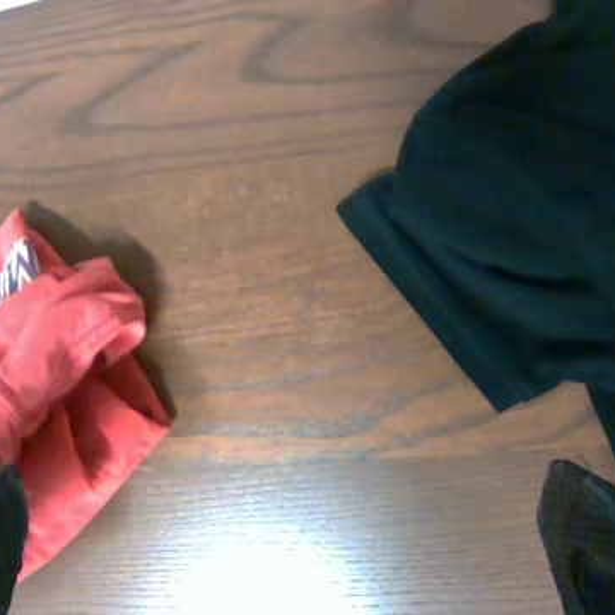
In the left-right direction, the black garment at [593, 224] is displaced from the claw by 0.169m to the right.
